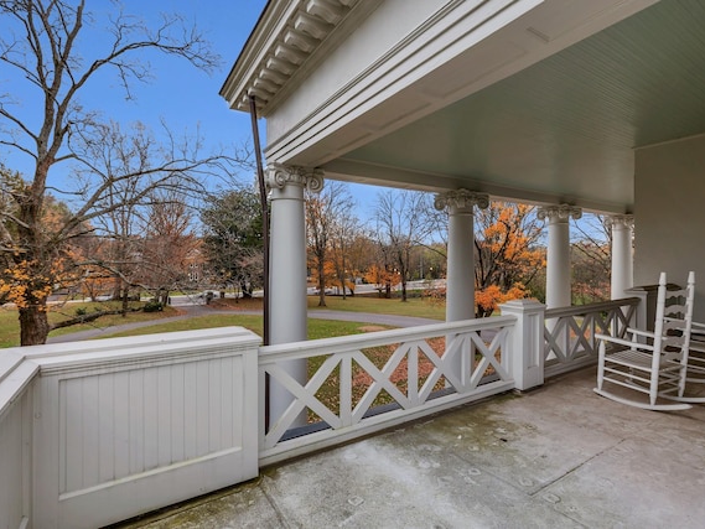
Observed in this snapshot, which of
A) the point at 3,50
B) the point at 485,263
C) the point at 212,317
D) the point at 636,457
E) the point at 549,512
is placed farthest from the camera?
the point at 212,317

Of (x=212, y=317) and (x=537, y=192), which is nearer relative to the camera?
(x=537, y=192)

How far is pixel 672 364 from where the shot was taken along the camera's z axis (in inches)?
123

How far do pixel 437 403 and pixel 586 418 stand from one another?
1198 millimetres

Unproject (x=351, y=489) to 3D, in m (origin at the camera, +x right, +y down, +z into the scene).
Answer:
(0.00, 1.29, 2.08)

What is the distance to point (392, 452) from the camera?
96.8 inches

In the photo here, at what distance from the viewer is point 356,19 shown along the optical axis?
273 cm

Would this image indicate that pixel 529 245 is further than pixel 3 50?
Yes

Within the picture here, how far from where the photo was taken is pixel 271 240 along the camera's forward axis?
4571 mm

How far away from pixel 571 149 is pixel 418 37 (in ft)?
12.9

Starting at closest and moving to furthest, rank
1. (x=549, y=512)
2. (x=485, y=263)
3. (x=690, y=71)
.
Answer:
(x=549, y=512) → (x=690, y=71) → (x=485, y=263)

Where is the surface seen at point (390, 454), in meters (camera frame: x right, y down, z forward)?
(0.26, 1.27, 2.44)

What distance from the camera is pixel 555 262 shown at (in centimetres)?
859

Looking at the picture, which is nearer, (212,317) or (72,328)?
(72,328)

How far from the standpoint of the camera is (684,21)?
2.35 m

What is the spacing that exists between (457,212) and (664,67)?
3.79 metres

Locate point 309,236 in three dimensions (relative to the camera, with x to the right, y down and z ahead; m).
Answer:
(-2.10, -1.40, 17.93)

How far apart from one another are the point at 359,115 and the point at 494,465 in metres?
2.64

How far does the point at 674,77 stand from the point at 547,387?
3083 millimetres

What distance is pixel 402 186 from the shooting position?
6.27 meters

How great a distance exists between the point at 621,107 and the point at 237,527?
4933mm

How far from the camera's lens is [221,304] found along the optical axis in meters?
15.6

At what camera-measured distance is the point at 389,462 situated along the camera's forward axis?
7.69 feet
